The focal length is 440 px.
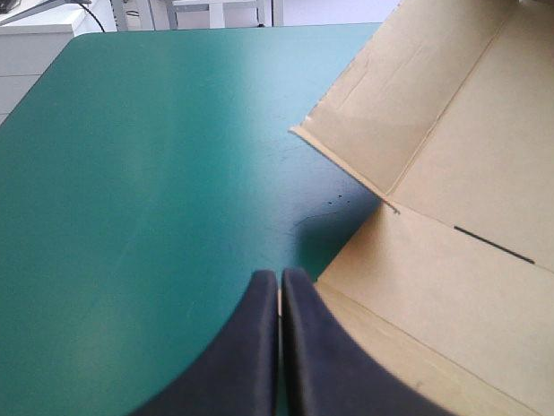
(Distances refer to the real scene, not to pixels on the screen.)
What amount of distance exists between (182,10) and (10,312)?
8.457 ft

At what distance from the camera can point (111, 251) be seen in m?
0.361

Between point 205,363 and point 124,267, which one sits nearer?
point 205,363

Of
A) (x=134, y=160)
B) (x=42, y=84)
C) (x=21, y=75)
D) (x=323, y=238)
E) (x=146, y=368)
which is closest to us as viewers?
(x=146, y=368)

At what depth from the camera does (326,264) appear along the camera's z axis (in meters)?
0.343

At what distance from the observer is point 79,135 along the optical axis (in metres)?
0.487

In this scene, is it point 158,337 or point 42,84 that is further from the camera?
point 42,84

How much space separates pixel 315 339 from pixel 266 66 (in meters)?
0.566

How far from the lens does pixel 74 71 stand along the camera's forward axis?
1.994 feet

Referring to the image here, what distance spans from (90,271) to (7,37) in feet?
4.278

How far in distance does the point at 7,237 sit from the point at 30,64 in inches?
48.47

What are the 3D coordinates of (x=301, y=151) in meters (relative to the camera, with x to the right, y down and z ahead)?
(0.025, -0.058, 0.454)

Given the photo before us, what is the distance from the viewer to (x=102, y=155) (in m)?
0.458

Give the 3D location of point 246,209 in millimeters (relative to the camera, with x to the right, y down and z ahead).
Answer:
(-27, 1, 393)

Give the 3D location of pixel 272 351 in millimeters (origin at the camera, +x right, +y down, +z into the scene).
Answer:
(-1, 27, 84)

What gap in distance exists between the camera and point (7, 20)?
52.23 inches

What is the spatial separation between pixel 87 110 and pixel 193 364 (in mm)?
519

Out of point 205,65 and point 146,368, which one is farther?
point 205,65

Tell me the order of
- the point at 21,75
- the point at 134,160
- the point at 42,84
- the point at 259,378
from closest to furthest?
1. the point at 259,378
2. the point at 134,160
3. the point at 42,84
4. the point at 21,75

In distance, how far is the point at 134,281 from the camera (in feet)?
1.107

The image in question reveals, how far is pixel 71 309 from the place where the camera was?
32.1 centimetres

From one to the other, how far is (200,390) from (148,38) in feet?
2.343

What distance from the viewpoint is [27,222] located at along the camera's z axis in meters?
0.388
